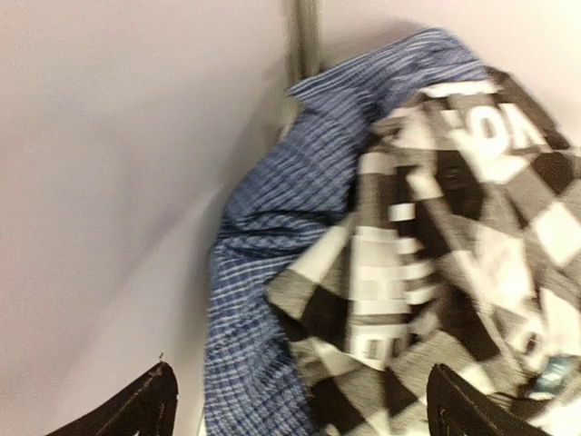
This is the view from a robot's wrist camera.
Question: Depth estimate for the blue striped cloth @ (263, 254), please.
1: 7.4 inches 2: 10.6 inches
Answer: 1

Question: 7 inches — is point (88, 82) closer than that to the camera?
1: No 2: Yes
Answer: 2

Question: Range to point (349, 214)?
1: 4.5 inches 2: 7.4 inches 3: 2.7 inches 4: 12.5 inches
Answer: 2

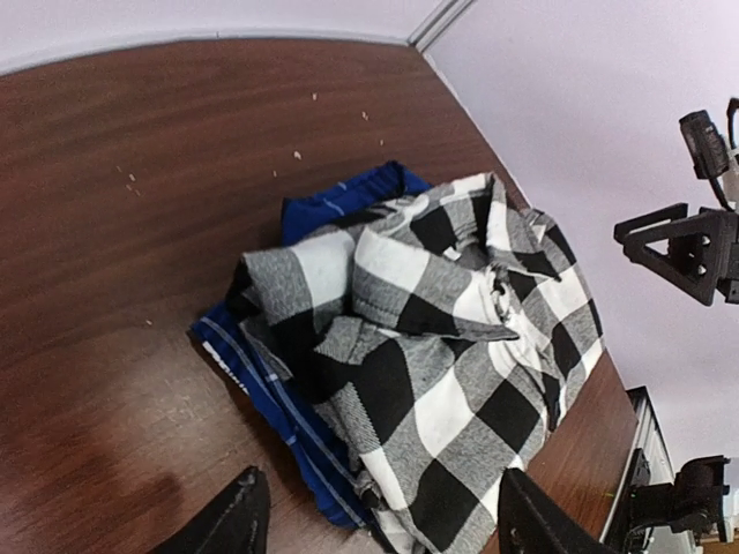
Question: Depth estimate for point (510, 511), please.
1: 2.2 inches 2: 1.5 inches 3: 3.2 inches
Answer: 3

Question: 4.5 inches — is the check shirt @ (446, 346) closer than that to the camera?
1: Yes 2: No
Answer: 2

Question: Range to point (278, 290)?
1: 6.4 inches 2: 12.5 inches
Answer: 1

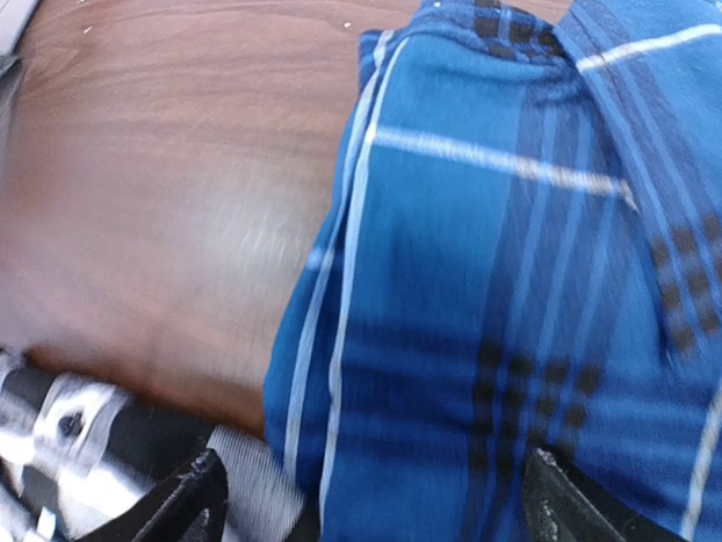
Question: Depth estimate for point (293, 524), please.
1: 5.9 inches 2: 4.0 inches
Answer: 2

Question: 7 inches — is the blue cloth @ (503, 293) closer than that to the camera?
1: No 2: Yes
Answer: 2

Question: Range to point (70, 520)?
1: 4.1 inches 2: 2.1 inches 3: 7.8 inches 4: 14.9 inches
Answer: 1

